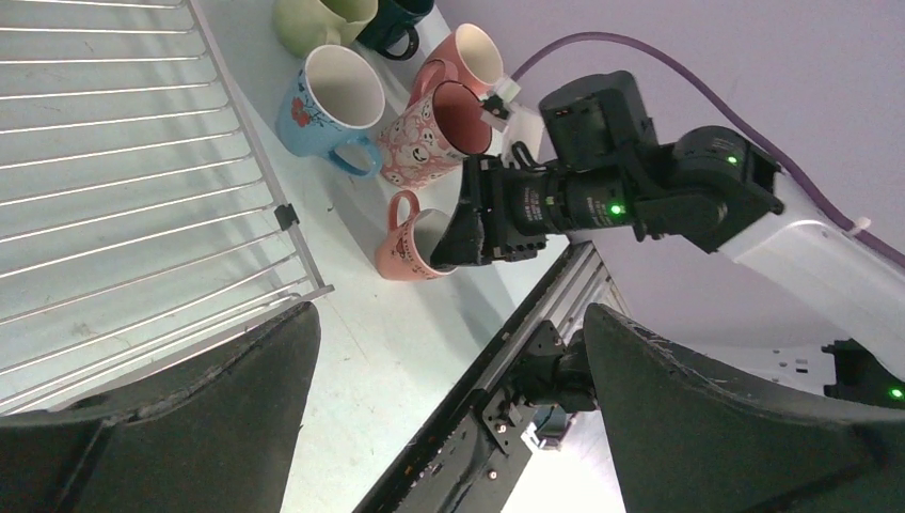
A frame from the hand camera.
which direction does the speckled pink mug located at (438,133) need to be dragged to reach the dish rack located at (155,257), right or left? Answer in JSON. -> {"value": "left"}
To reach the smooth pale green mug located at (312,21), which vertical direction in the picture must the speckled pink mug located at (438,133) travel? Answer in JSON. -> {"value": "up"}
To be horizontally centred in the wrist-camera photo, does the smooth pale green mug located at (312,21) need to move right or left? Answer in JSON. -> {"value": "right"}
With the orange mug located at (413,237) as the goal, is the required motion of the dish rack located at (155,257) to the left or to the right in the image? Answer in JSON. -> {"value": "right"}
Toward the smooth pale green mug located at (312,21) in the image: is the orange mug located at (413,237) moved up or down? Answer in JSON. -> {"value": "up"}
